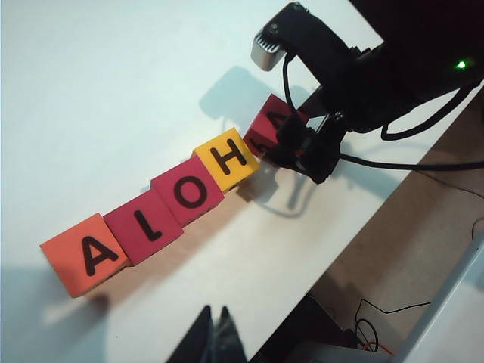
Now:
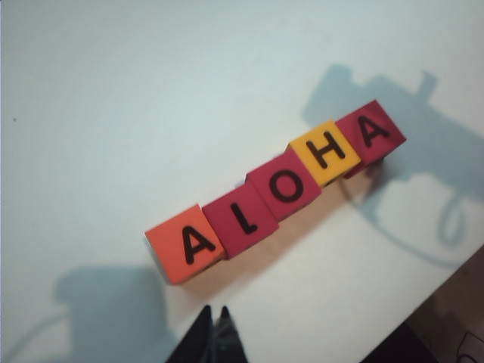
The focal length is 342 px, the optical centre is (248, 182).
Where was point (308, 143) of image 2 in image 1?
[212, 149]
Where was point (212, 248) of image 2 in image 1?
[115, 257]
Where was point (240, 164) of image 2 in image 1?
[146, 167]
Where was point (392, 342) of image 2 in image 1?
[299, 317]
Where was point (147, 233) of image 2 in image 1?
[42, 245]
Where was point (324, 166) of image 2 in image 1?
[227, 172]
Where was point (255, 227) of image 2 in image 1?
[159, 233]
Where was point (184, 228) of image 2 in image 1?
[83, 239]
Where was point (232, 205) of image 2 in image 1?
[136, 212]
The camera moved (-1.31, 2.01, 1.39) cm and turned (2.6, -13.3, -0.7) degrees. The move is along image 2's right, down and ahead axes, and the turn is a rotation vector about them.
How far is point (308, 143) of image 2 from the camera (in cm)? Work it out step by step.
Same point in image 1: (212, 149)
Lens distortion: small
Without the rotation = (212, 149) rotated by (-2.6, 13.3, 0.7) degrees = (292, 165)
Parallax in y = 165 - 143 = 22 px
Pixels from centre = 165 - 182 = -17 px
Depth = (focal length * move down - pixels from centre * move ahead) / parallax = (342 * 2.01 - (-17) * 1.39) / 22 = (687.42 - (-23.63)) / 22 = 711.05 / 22 = 32.3 cm
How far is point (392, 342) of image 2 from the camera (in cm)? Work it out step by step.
Same point in image 1: (299, 317)
Lens distortion: small
Without the rotation = (299, 317) rotated by (-2.6, 13.3, 0.7) degrees = (385, 346)
Parallax in x = 385 - 392 = -7 px, too small to triangulate
Estimated depth ~ 90.3 cm
